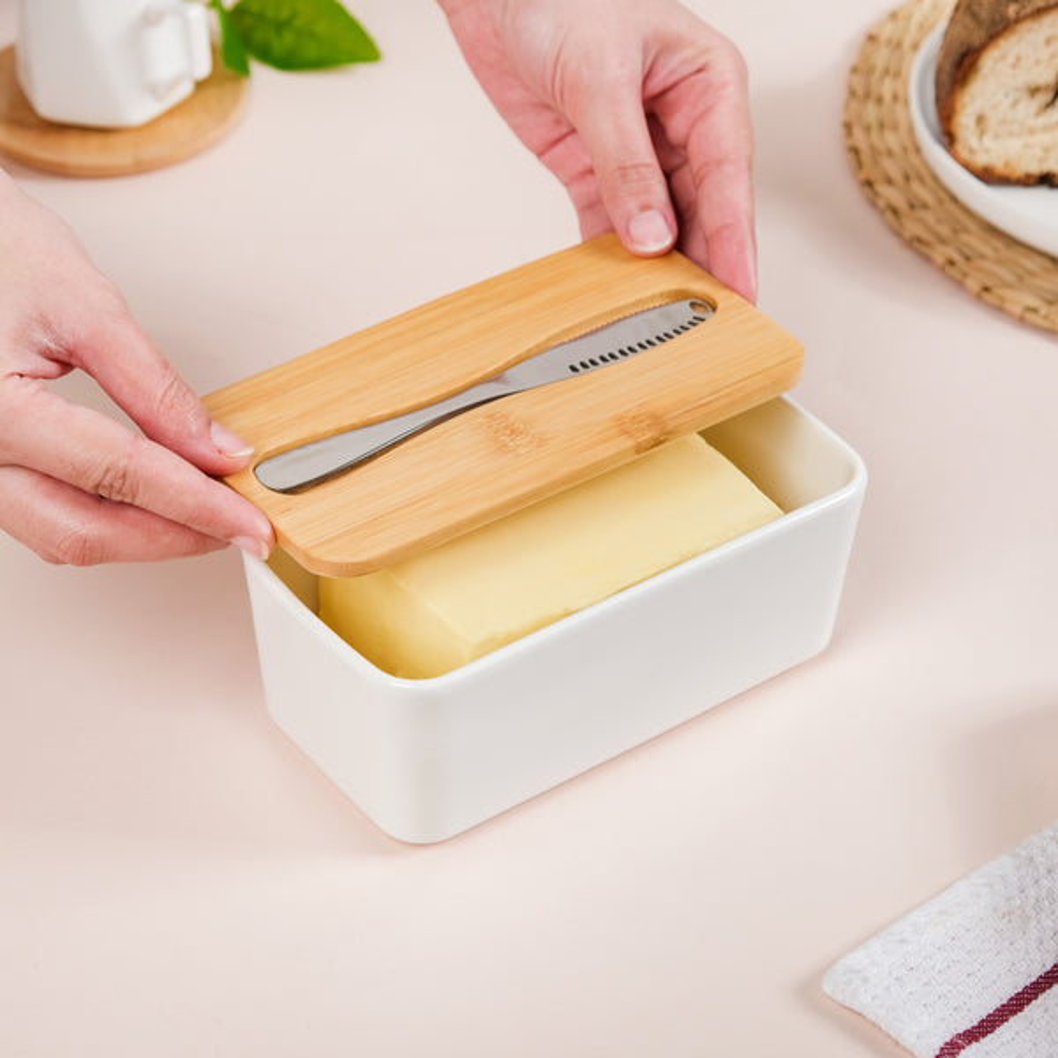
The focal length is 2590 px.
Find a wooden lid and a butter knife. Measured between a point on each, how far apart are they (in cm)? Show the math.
Wooden lid: at (508, 427), depth ≈ 67.7 cm
Butter knife: at (487, 390), depth ≈ 69.2 cm
Difference in the image plane ≈ 1.2 cm
Depth difference = 69.2 - 67.7 = 1.5 cm
Straight-line distance = √(difference in the image plane² + depth difference²) = √(1.2² + 1.5²) = 1.9 cm
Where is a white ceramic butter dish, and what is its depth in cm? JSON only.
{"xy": [573, 656], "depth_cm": 66.1}
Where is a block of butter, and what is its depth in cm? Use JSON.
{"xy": [545, 561], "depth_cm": 67.5}
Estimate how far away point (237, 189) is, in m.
0.915
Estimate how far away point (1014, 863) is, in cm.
67.0
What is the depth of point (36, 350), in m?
0.676
